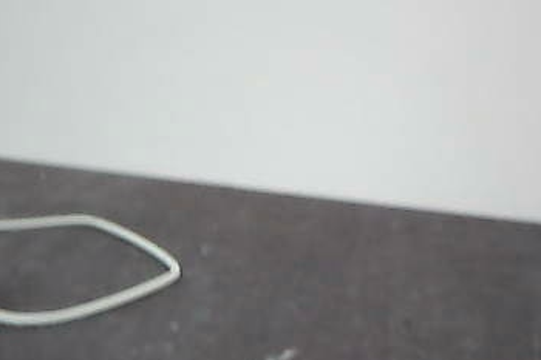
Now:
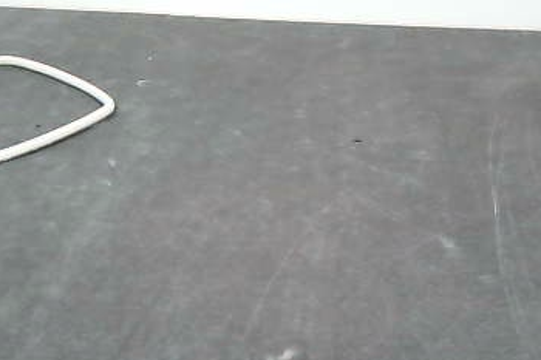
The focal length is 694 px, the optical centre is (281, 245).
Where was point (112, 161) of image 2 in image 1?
[174, 326]
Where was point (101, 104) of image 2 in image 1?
[167, 268]
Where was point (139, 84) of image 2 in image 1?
[204, 251]
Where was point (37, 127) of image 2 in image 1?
[108, 287]
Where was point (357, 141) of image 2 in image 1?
[406, 325]
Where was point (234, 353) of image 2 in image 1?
out of view
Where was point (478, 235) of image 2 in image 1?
out of view
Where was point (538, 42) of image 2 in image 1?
out of view
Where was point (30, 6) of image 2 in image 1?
[109, 170]
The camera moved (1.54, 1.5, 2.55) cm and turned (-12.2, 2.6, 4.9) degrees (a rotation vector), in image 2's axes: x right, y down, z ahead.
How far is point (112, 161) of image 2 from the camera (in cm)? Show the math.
In image 1: (174, 326)
Lens distortion: small
With the camera's turn undone = (174, 326) rotated by (12.2, -2.6, -4.9) degrees = (143, 188)
Disparity in x = 143 - 112 = 31 px
Pixels from centre = 143 - 281 = -138 px
Depth = (focal length * move right - pixels from centre * move ahead) / disparity = (694 * 1.54 - (-138) * 2.55) / 31 = (1068.76 - (-351.9)) / 31 = 1420.66 / 31 = 45.8 cm
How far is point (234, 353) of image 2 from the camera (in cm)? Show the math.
In image 1: out of view, so can't triangulate
Depth by eye ≈ 30.6 cm
